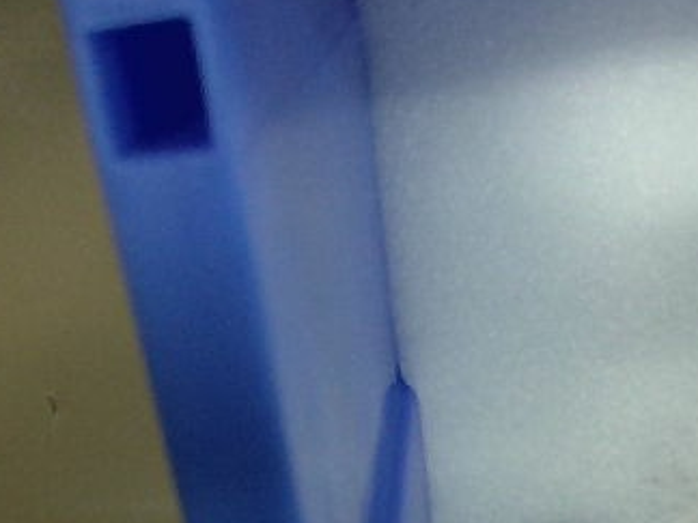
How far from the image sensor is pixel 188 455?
0.296 feet

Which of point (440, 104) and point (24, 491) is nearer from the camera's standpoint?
point (440, 104)

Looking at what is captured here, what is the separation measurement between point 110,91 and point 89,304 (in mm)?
160

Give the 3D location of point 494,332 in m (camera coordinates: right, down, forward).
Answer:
(0.028, 0.014, 0.199)

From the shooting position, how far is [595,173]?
7.38 inches

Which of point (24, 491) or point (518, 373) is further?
point (24, 491)

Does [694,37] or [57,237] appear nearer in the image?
[694,37]

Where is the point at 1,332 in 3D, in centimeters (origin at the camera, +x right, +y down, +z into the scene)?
(-8.4, 1.7, 23.5)

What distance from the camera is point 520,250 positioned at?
0.634 ft

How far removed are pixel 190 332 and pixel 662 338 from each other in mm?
132

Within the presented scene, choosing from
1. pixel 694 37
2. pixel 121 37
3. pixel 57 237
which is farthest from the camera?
pixel 57 237

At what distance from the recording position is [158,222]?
8.2cm

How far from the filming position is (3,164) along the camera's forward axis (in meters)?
0.224

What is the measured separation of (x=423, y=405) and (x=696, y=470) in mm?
55

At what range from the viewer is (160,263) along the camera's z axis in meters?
0.084

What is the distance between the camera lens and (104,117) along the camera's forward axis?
0.079m

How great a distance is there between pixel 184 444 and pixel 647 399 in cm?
13.2

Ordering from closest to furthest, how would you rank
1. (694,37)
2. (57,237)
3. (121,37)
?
(121,37)
(694,37)
(57,237)

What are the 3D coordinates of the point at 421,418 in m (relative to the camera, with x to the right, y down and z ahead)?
(0.015, 0.032, 0.203)

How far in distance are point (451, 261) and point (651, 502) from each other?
6.6 centimetres

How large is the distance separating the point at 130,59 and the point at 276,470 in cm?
3.9

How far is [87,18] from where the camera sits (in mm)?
77

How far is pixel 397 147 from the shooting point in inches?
7.44
